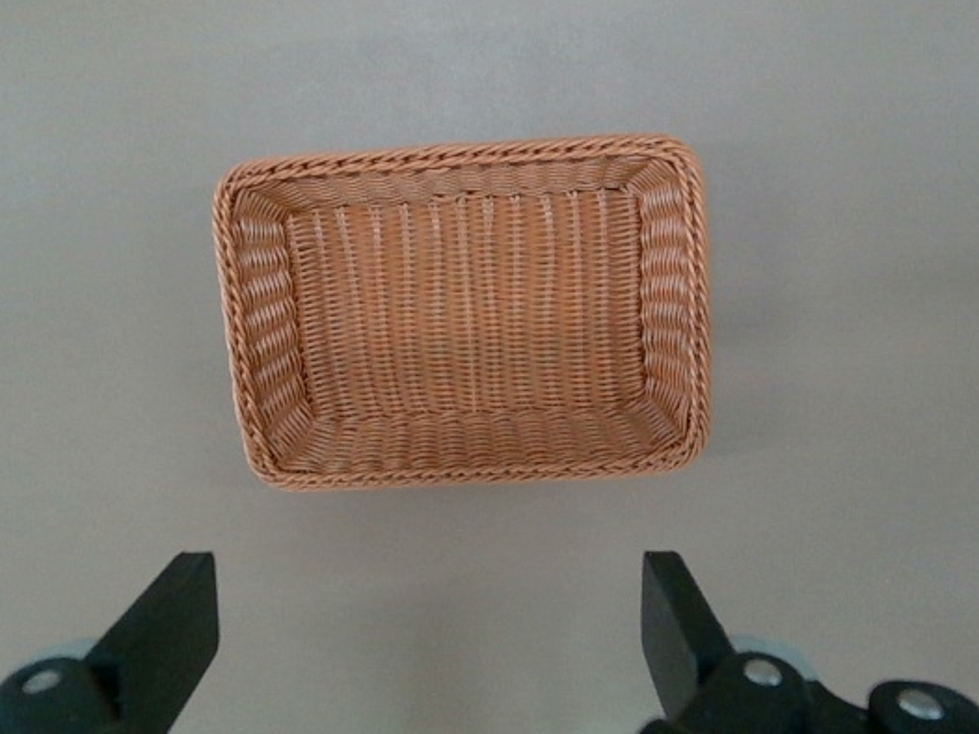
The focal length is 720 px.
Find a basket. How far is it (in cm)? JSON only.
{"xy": [456, 313], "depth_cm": 57.1}
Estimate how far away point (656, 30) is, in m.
0.533
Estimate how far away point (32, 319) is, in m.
0.578
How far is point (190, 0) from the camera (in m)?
0.537
